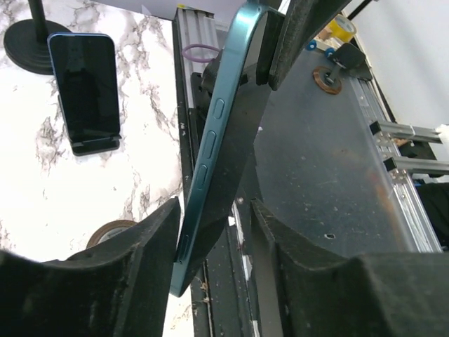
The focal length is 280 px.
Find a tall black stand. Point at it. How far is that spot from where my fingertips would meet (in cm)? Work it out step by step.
Where the fingertips would meet: at (214, 206), depth ≈ 14.9 cm
Tall black stand: at (25, 38), depth ≈ 45.0 cm
Forward = object depth - fingertip depth = 45.0 - 14.9 = 30.1 cm
Right of the fingertips ≈ -32.6 cm
Down from the fingertips ≈ -23.9 cm
Total distance = sqrt(forward^2 + right^2 + down^2) = sqrt(30.1^2 + (-32.6)^2 + (-23.9)^2) = 50.4 cm
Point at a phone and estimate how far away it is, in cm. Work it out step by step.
Location: (83, 57)
Opposite edges: (59, 96), (116, 85)
Size in pixels = sqrt((116 - 59)^2 + (96 - 85)^2) = 58 px
True size ≈ 7.1 cm
Distance = focal length * true size / size in pixels = 280 * 7.1 / 58 = 34.3 cm
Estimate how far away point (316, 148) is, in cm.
62.9
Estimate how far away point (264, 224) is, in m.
0.105
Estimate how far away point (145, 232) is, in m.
0.099
